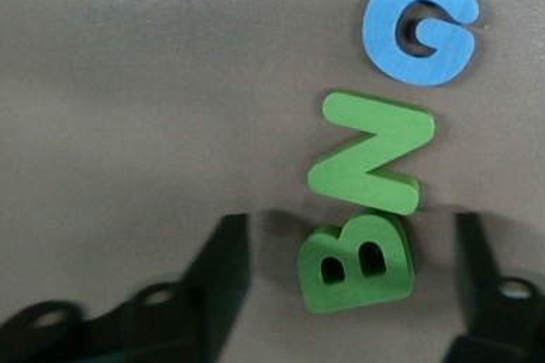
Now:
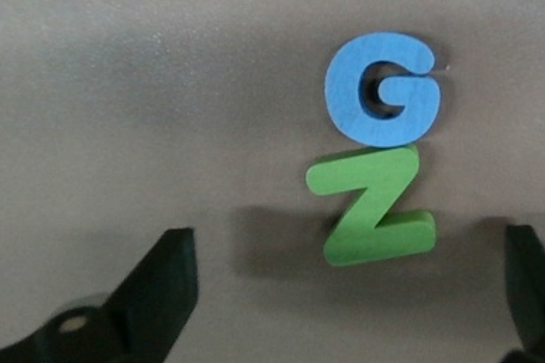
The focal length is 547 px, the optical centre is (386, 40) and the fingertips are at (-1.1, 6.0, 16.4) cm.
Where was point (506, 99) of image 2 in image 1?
[531, 72]
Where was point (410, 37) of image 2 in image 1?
out of view
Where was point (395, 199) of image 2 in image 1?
[395, 156]
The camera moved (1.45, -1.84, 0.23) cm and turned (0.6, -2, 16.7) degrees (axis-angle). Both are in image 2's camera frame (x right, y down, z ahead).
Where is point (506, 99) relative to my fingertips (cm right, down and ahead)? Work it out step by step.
In image 1: (531, 72)
Lens distortion: small
Corrected for the turn = (531, 72) rotated by (-0.6, 2, -16.7) degrees = (555, 32)
Shift in y = 32 - 99 = -67 px
Pixels from centre = 32 - 40 = -8 px
Depth = (focal length * move down - pixels from centre * move ahead) / shift = (547 * (-1.84) - (-8) * 0.23) / (-67) = (-1006.48 - (-1.84)) / (-67) = -1004.64 / (-67) = 15.0 cm
Right of the camera = (x - centre x) * depth / focal length = (506 - 386) * 15.0 / 547 = 3.3 cm
Down from the camera = (y - centre y) * depth / focal length = (99 - 40) * 15.0 / 547 = 1.6 cm
From the fingertips = (right, down, depth) - fingertips = (3.3, 1.6, 15.0) - (-1.1, 6.0, 16.4) = (4.4, -4.4, -1.4) cm
Between the fingers? no
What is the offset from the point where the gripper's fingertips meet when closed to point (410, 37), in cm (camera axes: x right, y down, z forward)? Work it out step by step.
In image 1: out of view, so can't triangulate
Depth by eye ≈ 14.7 cm
Right of the camera = (x - centre x) * depth / focal length = (410 - 386) * 14.7 / 547 = 0.6 cm
Down from the camera = (y - centre y) * depth / focal length = (37 - 40) * 14.7 / 547 = -0.1 cm
From the fingertips = (right, down, depth) - fingertips = (0.6, -0.1, 14.7) - (-1.1, 6.0, 16.4) = (1.7, -6.1, -1.7) cm
Between the fingers? no
